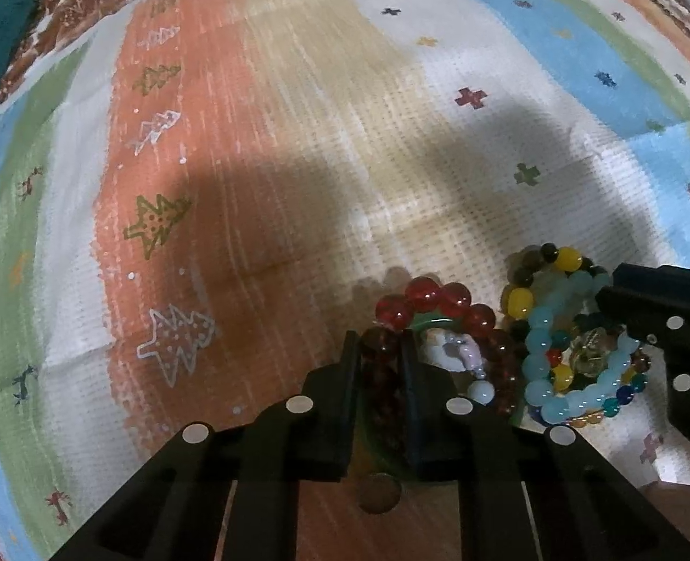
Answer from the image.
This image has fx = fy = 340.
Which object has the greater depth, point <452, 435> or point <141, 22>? Point <141, 22>, it's more distant.
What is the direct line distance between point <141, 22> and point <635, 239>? I'd say 468 mm.
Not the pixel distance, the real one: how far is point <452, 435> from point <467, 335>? Approximately 63 mm.
